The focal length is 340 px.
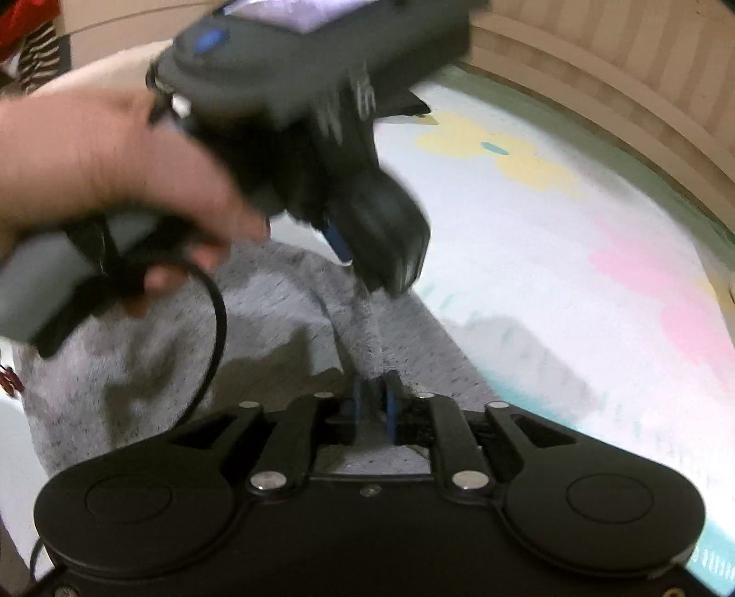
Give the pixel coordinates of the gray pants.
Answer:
(138,358)

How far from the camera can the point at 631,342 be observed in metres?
0.260

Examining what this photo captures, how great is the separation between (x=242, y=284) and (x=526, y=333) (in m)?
0.212

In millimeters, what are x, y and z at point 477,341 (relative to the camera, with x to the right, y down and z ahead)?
(74, 29, 229)

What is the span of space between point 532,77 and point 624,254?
818 millimetres

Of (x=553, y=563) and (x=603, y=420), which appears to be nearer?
(x=553, y=563)

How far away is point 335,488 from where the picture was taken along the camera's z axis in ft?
0.183

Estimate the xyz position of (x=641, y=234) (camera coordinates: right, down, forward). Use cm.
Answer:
(46.0, -11.2, 44.1)

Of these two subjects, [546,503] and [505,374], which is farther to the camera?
[505,374]

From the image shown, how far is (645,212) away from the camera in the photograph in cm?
52.7

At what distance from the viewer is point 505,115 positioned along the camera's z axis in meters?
0.708

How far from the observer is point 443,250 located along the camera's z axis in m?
0.298

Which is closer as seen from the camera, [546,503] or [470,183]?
[546,503]

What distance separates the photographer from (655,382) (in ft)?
0.757

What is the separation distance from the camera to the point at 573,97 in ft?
2.605

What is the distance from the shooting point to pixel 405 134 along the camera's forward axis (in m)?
0.497

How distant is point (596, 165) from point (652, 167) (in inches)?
16.11

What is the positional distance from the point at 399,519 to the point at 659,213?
2.826ft
